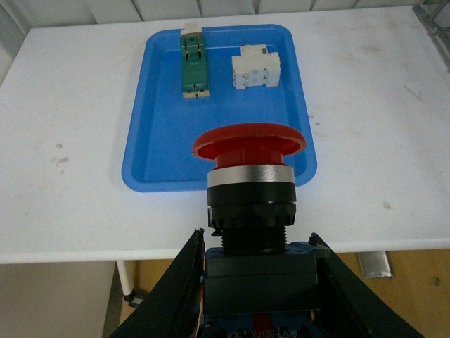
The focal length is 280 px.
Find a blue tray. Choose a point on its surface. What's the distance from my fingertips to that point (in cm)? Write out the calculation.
Where the fingertips would meet: at (249, 232), depth ≈ 10.2 cm
Blue tray: at (176, 148), depth ≈ 43.0 cm
Ahead = object depth - fingertip depth = 43.0 - 10.2 = 32.8 cm
Right of the fingertips ≈ -8.3 cm
Down from the fingertips ≈ -5.9 cm
Straight-line distance = √(ahead² + right² + down²) = √(32.8² + (-8.3)² + (-5.9)²) = 34.3 cm
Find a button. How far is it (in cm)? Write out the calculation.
Location: (249, 177)
Edge pixels: (248, 123), (254, 254)
Span in pixels = √((254 - 248)² + (254 - 123)²) = 131 px
Actual span ≈ 3.7 cm
Depth = focal length × actual span / span in pixels = 280 × 3.7 / 131 = 7.9 cm
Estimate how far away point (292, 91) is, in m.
0.437
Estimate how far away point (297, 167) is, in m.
0.391
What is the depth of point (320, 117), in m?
0.443
